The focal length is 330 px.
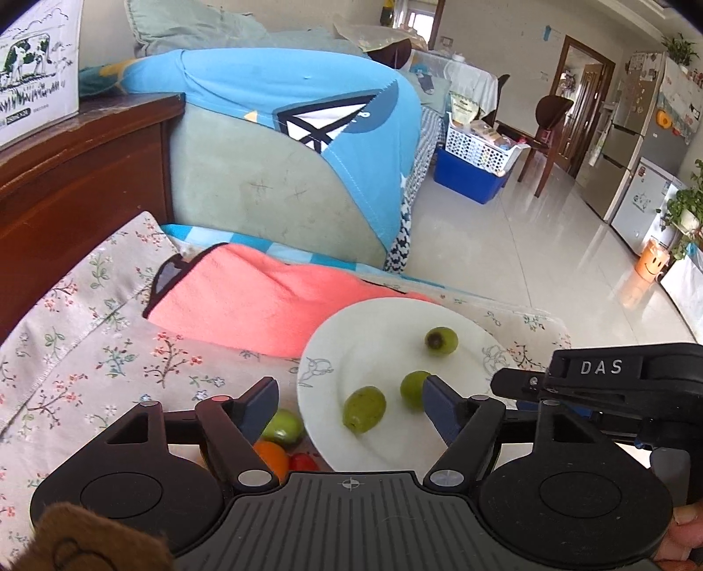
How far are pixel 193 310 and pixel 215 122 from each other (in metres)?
0.242

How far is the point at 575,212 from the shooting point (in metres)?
2.172

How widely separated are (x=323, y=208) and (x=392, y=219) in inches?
3.27

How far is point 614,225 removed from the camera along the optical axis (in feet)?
6.989

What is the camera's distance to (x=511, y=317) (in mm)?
377

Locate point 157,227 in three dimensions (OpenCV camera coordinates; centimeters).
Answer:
(-24.5, -9.6, 35.1)

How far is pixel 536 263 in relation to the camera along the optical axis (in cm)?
127.1

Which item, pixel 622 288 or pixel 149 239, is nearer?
pixel 149 239

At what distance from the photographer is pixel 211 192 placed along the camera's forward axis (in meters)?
0.398

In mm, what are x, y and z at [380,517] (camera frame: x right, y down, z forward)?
(5, 38, 50)

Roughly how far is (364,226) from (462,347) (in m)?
0.180

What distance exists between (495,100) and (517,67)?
2.395m

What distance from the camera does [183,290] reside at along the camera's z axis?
0.865ft

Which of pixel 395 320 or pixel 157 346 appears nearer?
pixel 157 346

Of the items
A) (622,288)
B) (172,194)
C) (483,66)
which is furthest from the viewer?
(483,66)

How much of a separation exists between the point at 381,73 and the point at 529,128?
4074mm

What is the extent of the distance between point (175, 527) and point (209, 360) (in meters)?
0.231

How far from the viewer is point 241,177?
376mm

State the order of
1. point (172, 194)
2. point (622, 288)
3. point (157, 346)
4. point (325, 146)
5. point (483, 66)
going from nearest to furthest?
1. point (157, 346)
2. point (325, 146)
3. point (172, 194)
4. point (622, 288)
5. point (483, 66)

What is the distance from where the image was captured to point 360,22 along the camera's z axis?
1.445 m

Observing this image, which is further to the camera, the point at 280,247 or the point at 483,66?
the point at 483,66

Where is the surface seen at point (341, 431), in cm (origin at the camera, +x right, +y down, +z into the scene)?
(-0.8, 8.9, 21.7)

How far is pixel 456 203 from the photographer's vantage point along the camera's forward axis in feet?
5.060
